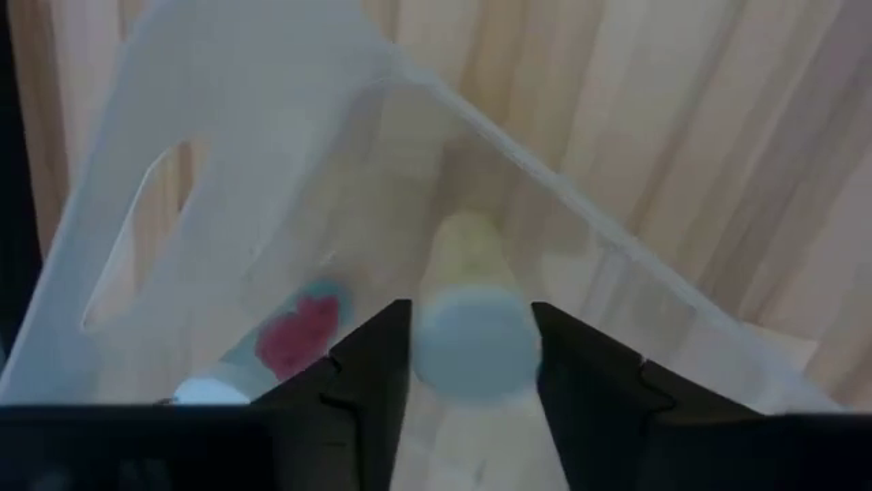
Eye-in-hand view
To aim the arm at the medicine bottle near (470, 293), jog it 4mm left and 17mm up.
